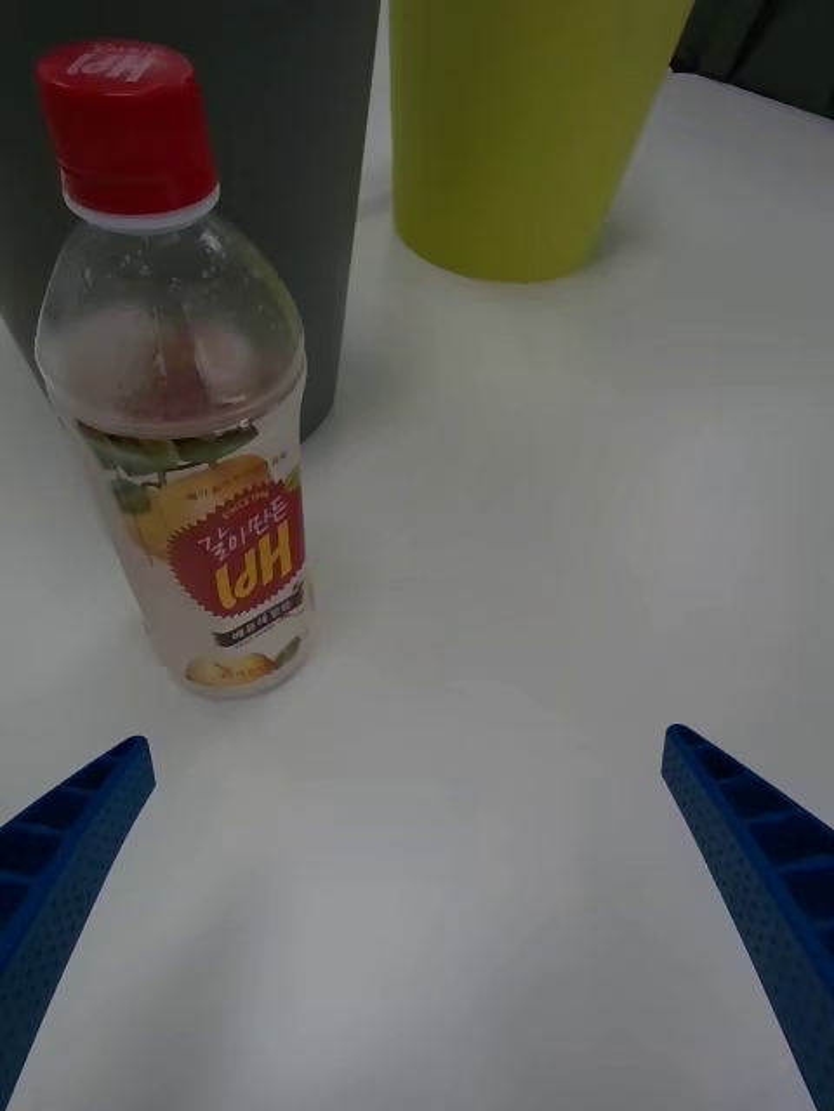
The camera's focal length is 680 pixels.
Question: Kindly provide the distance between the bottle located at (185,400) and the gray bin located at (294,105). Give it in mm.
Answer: 128 millimeters

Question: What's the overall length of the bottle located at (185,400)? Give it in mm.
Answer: 205 millimeters

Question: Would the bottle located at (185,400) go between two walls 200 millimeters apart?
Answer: yes

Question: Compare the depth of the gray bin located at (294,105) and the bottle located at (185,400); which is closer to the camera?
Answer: the bottle

